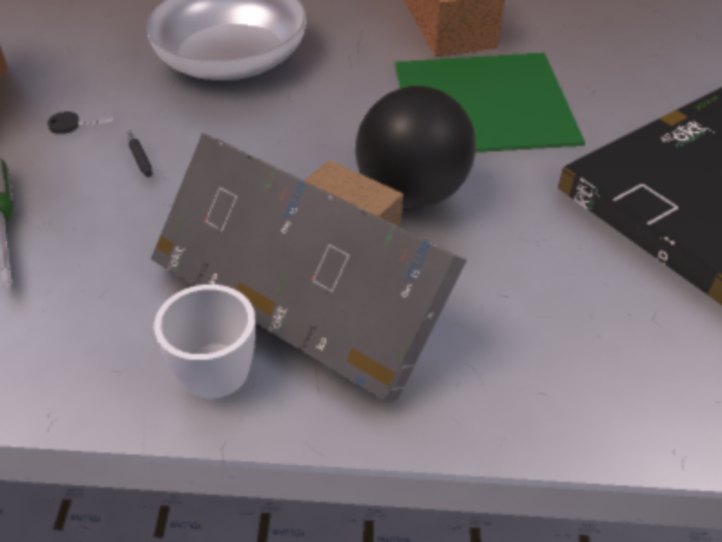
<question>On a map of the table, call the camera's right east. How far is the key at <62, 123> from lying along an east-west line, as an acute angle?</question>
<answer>17 deg.</answer>
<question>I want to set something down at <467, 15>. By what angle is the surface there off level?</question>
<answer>90 deg.</answer>
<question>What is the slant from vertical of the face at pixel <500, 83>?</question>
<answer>90 deg.</answer>
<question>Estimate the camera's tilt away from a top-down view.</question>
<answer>45 deg.</answer>
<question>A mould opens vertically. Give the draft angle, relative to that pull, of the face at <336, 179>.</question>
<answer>90 deg.</answer>
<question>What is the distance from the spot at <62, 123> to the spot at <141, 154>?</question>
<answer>3 inches.</answer>
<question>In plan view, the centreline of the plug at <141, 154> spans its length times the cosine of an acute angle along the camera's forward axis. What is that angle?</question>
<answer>27 deg.</answer>
